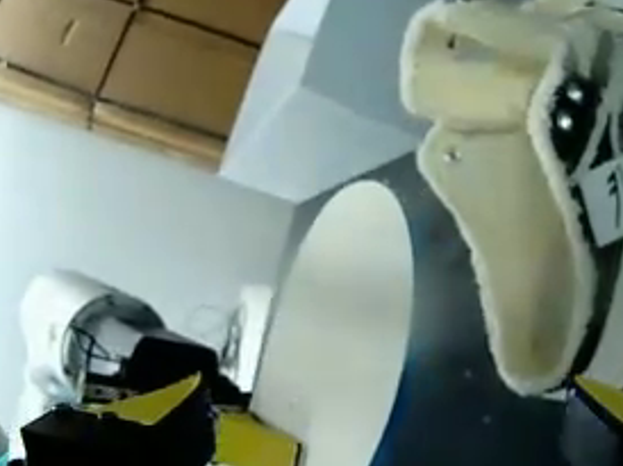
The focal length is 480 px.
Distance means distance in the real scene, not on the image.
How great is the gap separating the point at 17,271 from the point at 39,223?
17.4 cm

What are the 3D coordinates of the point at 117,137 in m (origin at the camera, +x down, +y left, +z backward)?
(-0.302, 0.645, -1.465)

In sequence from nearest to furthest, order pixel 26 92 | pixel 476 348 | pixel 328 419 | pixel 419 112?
1. pixel 328 419
2. pixel 419 112
3. pixel 476 348
4. pixel 26 92

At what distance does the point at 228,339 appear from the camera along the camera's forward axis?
156.6 cm

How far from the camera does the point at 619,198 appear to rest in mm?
179

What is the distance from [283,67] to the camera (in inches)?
31.19

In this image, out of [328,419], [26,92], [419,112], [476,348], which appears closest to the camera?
[328,419]

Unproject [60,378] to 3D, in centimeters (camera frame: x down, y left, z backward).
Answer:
(10.9, 19.4, -31.8)

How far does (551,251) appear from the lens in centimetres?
22.4

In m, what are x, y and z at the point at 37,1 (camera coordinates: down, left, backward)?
(-0.763, 0.974, -1.313)

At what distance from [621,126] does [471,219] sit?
90 millimetres

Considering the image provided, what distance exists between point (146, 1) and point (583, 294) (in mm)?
1643

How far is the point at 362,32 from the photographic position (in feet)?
1.429

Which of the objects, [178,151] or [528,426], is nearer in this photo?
[528,426]

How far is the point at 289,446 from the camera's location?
0.195 m

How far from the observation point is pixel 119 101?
1389 mm

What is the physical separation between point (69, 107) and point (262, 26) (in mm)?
706

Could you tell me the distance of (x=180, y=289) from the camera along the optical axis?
154.7 centimetres

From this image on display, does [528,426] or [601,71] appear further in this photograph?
[528,426]

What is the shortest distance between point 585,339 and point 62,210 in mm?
1564

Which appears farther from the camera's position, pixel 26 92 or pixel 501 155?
pixel 26 92

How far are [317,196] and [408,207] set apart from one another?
279mm

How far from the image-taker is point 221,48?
4.904ft
